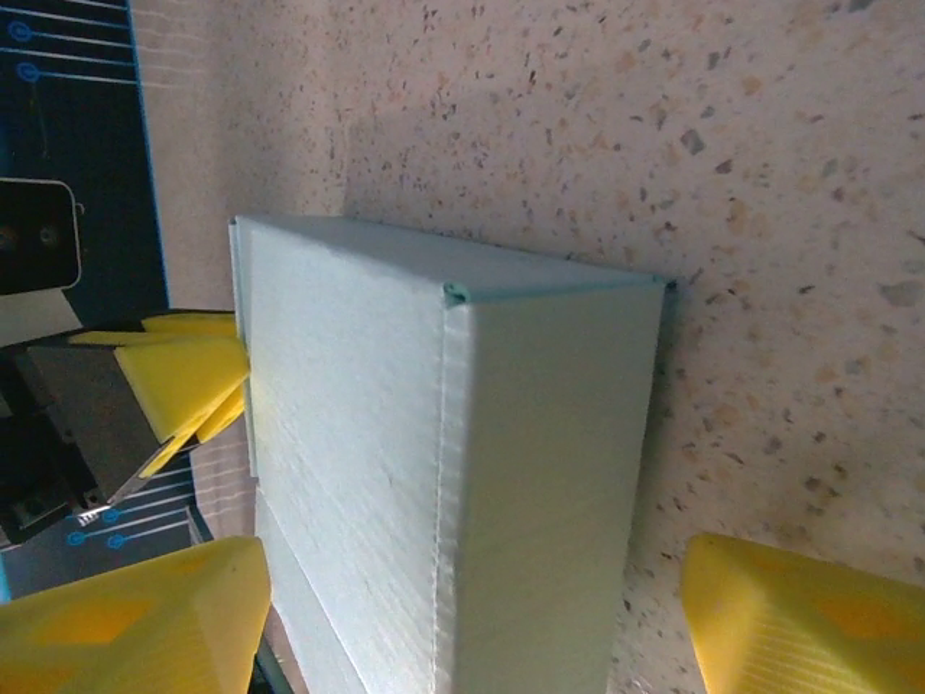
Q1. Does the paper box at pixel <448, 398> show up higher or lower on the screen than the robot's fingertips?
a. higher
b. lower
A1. a

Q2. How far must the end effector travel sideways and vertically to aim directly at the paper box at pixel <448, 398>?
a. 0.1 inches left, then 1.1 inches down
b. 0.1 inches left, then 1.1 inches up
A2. b

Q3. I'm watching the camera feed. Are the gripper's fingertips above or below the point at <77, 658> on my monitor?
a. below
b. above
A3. b

